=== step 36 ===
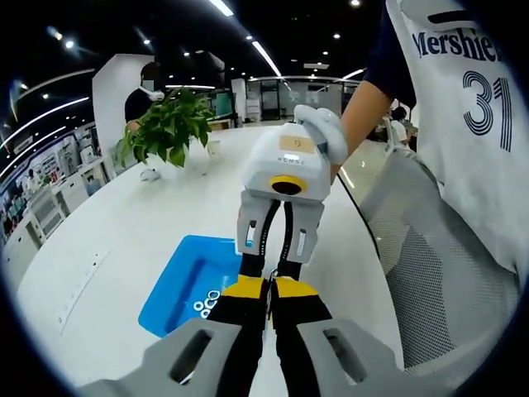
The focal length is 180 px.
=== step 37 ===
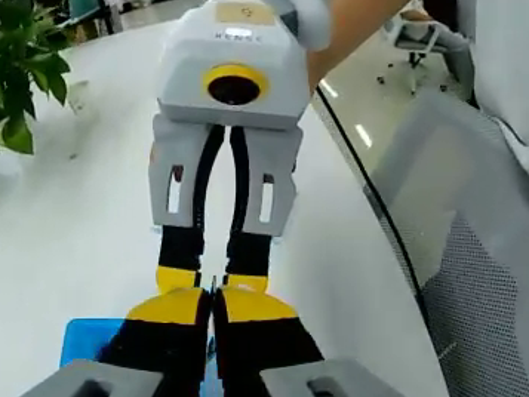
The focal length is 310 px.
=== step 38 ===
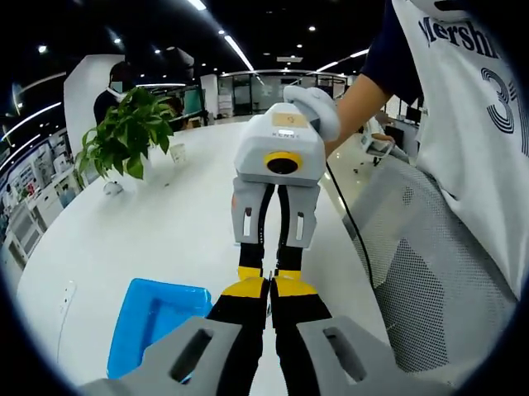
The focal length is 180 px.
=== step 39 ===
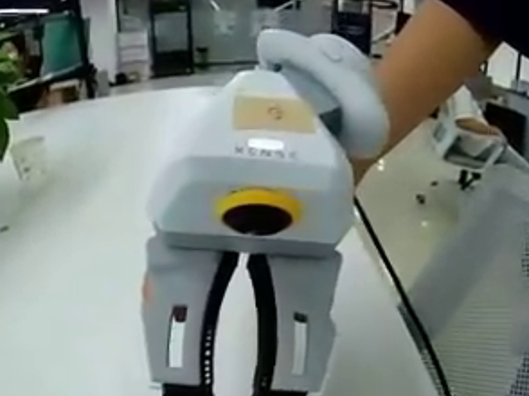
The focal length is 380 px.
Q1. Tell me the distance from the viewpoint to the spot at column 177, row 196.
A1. Approximately 4.7 inches

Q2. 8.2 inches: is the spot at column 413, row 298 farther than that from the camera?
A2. Yes

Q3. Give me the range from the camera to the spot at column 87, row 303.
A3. Approximately 12.7 inches

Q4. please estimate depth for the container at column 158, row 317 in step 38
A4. Approximately 6.6 inches

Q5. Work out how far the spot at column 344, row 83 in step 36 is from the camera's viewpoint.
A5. Approximately 189.6 inches

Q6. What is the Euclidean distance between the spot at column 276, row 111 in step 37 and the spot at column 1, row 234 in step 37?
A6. Approximately 19.5 inches

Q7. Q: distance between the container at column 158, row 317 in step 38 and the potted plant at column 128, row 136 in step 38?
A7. Approximately 16.5 inches

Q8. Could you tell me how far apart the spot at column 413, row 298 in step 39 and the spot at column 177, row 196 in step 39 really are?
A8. Approximately 11.2 inches

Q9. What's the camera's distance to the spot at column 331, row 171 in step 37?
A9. Approximately 17.9 inches

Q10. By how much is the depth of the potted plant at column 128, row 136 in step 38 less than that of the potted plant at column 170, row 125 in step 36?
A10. 4.3 inches

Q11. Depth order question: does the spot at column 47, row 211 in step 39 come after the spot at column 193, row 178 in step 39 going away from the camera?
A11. Yes

